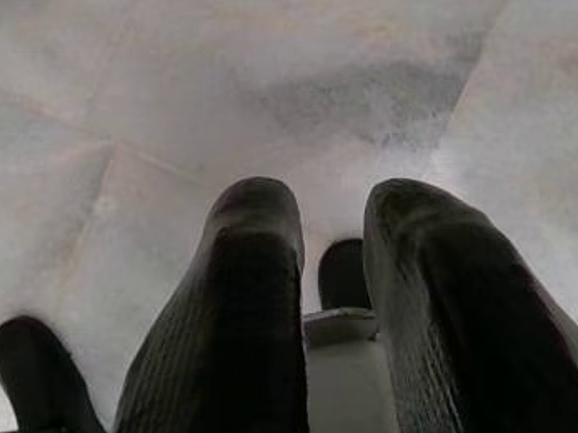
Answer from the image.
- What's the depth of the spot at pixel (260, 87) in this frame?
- approximately 64.6 cm
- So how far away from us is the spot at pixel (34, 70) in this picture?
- approximately 66.6 cm
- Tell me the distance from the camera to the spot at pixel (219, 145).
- approximately 65.0 cm
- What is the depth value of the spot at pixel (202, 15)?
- approximately 64.9 cm
